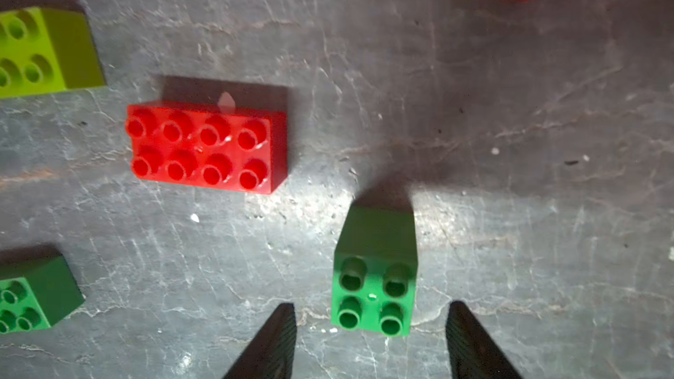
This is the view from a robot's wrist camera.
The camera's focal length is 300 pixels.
the red oblong brick at 206,147 approach depth from the jaw tips:
4.8 centimetres.
the red oblong brick at 206,147 offset left or right of the gripper:
6.8 centimetres to the left.
the dark-green square brick at 372,293 ahead of fingertips along the tool axis:
1.8 centimetres.
fingertip-to-dark-green square brick at 372,293 lateral offset:
0.1 centimetres to the right.
